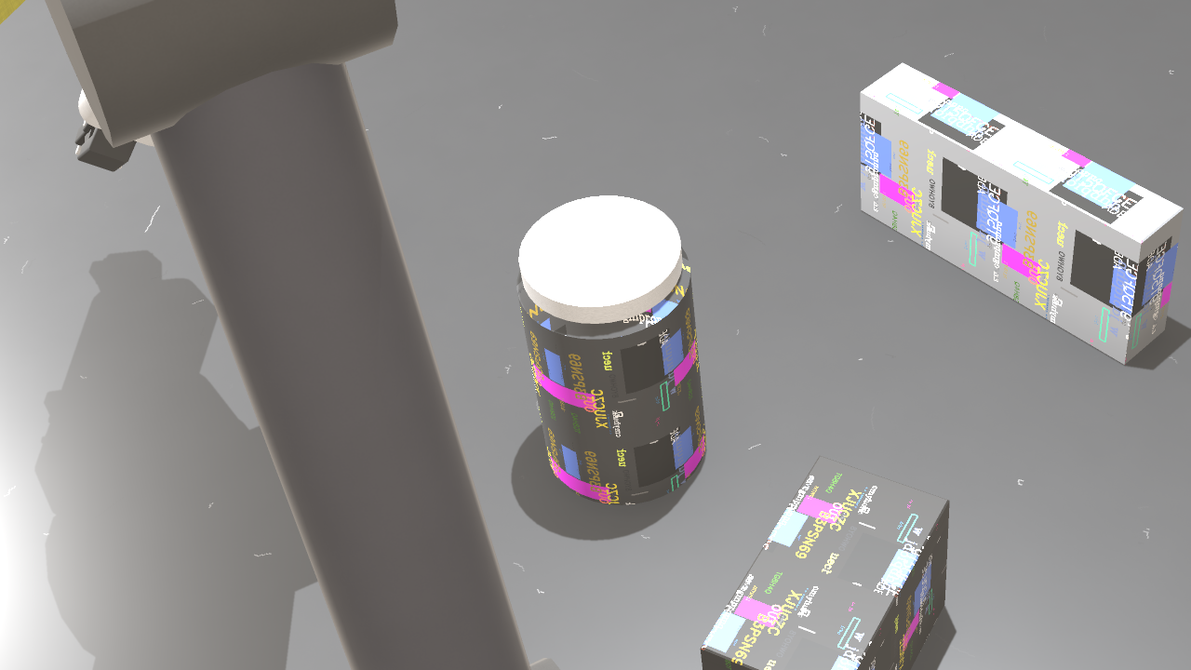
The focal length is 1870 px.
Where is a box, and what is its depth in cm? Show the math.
Position in the image: (1019, 211)
Edges: (861, 131), (1170, 295)
Span in pixels = sqrt((1170 - 861)^2 + (295 - 131)^2) = 350 px
Real span: about 19.6 cm
Depth = focal length * real span / span in pixels = 1870 * 19.6 / 350 = 104.7 cm
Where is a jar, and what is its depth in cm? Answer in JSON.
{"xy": [613, 348], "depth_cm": 88.8}
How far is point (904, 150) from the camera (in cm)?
105.3
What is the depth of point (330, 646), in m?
0.933
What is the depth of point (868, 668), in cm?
81.4
